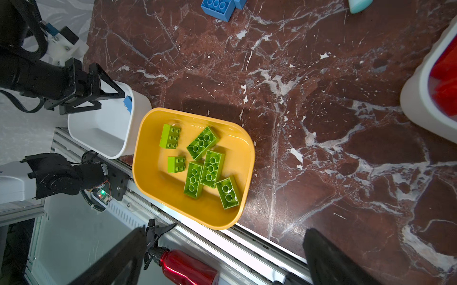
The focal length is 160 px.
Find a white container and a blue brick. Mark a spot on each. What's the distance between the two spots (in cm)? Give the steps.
White container: at (105, 129), depth ≈ 47.6 cm
Blue brick: at (222, 13), depth ≈ 32.5 cm
Offset in the image plane ≈ 40.2 cm
Depth offset = 47.6 − 32.5 = 15.1 cm
Distance = √(offset in the image plane² + depth offset²) = √(40.2² + 15.1²) = 42.9 cm
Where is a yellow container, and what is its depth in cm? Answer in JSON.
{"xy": [161, 184], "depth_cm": 35.1}
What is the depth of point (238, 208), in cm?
28.7
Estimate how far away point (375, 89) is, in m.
0.236
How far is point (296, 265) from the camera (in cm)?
27.2
